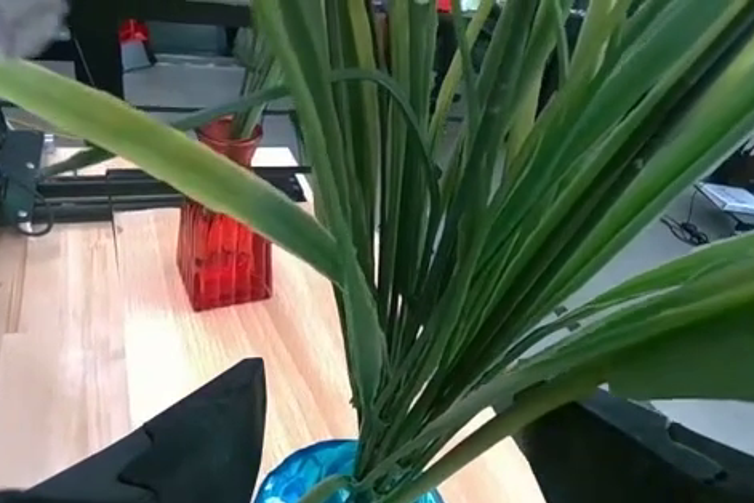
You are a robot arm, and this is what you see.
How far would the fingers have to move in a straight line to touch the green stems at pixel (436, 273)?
2.8 centimeters

